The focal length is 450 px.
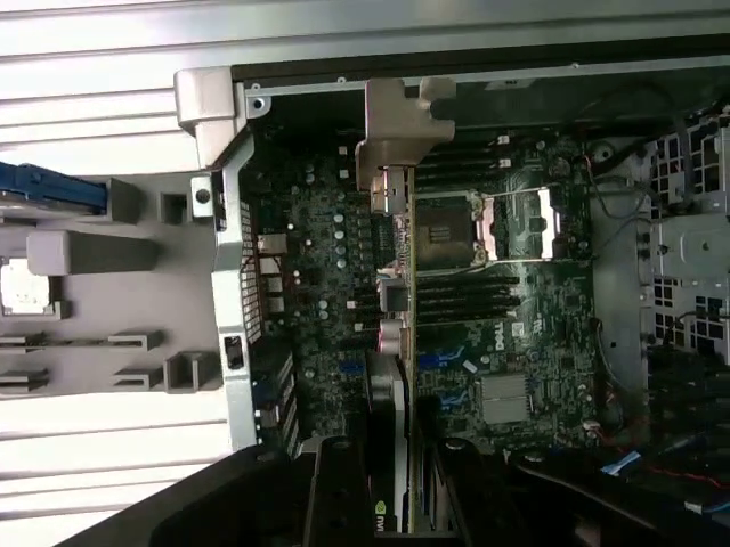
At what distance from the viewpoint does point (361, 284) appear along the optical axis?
41.5 centimetres

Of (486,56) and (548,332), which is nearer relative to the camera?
(486,56)

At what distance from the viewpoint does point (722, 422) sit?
349 mm

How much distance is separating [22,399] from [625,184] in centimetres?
62.5

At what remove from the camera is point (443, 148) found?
40.7 centimetres

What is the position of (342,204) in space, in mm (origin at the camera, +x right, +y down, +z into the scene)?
(-19, -68, 410)

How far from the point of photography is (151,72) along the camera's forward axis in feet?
1.38

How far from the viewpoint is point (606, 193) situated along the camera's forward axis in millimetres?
431

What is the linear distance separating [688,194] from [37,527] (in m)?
0.66

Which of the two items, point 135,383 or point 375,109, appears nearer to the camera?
point 375,109

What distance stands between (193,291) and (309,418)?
16.4cm

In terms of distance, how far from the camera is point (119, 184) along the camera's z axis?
39.4 cm

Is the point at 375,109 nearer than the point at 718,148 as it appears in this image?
Yes

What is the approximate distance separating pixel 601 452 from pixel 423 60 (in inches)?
14.86

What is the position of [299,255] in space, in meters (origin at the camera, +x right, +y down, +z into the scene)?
(-0.059, -0.021, 0.413)

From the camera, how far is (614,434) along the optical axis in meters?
0.42

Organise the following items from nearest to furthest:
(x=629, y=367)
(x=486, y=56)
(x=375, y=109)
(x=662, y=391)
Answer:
(x=375, y=109)
(x=486, y=56)
(x=662, y=391)
(x=629, y=367)

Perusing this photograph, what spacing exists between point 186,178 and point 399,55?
252 mm

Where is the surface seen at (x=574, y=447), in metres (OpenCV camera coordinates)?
(0.201, 0.161, 0.426)

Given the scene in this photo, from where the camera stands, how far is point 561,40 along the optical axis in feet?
1.39

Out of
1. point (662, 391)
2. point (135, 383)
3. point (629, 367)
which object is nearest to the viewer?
point (662, 391)

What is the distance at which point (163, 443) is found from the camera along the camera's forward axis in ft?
1.44

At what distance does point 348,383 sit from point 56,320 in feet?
0.91
